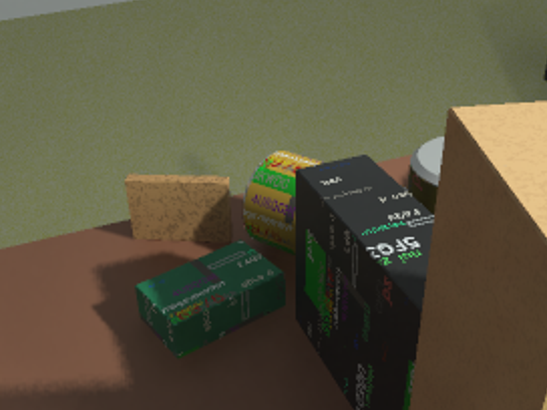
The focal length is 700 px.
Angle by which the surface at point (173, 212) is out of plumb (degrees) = 0
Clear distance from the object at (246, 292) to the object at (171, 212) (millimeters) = 40
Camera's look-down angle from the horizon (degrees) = 32
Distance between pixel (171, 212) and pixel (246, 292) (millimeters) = 122
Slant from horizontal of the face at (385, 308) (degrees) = 90
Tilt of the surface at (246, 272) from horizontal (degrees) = 0
